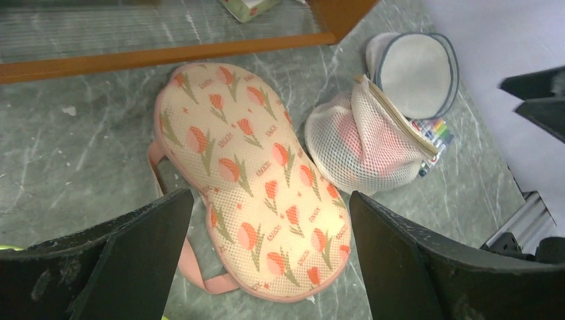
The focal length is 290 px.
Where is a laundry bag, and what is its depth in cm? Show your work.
Pixel: (410, 59)
Endpoints: (412, 33), (412, 118)
Apparent size = 118 − 33 = 85 px
True size ≈ 15.4 cm
Depth = focal length × true size ÷ apparent size = 290 × 15.4 ÷ 85 = 52.5 cm
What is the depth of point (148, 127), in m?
0.35
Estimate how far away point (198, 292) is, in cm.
32.5
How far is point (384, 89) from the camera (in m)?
0.51
